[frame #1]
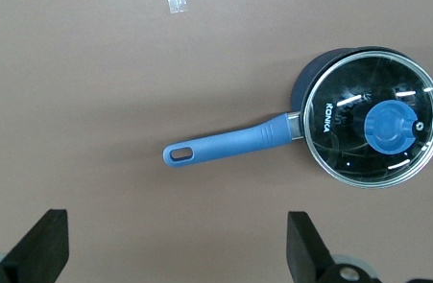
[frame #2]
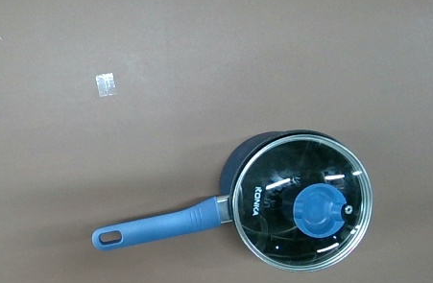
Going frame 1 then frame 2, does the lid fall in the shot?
yes
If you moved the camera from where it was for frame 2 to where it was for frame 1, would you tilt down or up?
down
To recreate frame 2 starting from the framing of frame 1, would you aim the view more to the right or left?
right
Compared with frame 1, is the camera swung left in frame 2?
no
